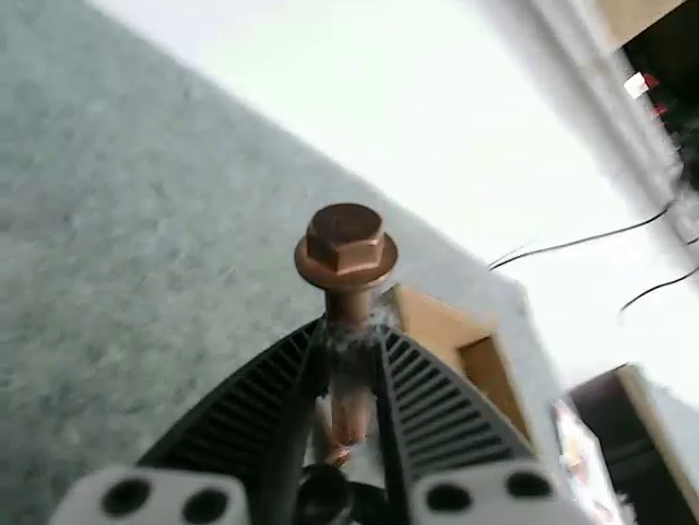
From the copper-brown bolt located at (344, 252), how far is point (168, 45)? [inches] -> 14.8
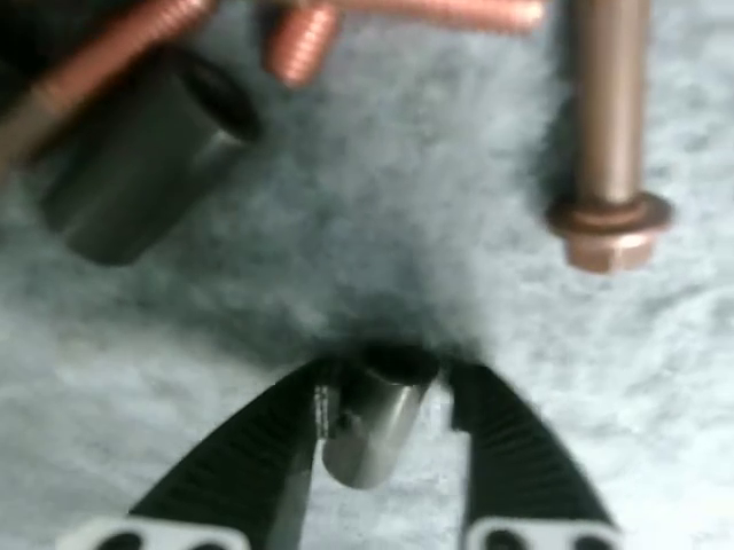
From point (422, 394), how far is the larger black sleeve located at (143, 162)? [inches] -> 2.6
